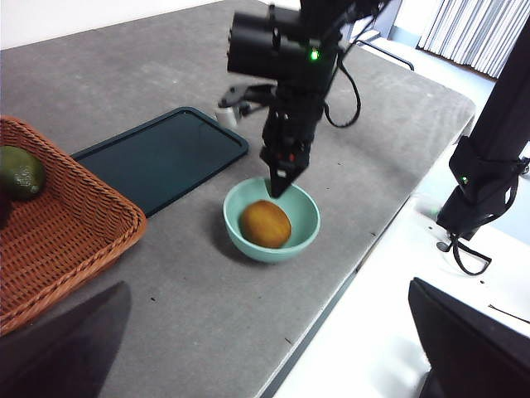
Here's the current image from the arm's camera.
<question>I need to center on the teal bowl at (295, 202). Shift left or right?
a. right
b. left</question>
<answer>a.</answer>
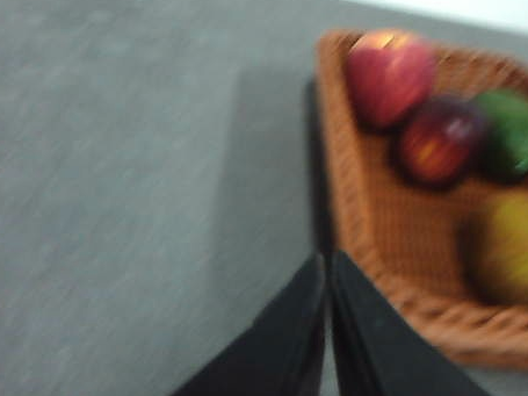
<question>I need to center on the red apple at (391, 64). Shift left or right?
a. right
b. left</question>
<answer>a.</answer>
